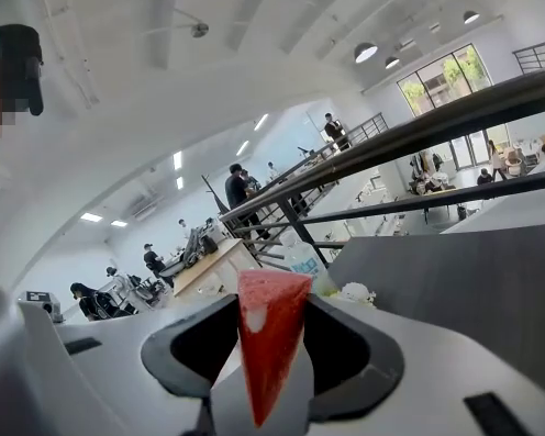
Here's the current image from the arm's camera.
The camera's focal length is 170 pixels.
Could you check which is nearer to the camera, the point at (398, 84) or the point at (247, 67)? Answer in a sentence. The closer one is the point at (247, 67).
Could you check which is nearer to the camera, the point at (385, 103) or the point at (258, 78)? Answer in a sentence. The closer one is the point at (258, 78).
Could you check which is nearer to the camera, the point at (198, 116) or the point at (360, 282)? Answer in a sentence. The closer one is the point at (360, 282).
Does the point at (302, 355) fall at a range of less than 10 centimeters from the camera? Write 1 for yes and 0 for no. 0
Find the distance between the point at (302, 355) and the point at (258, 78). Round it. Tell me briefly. About 409 centimeters.
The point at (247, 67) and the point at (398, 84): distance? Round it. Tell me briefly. Estimated: 574 centimeters.
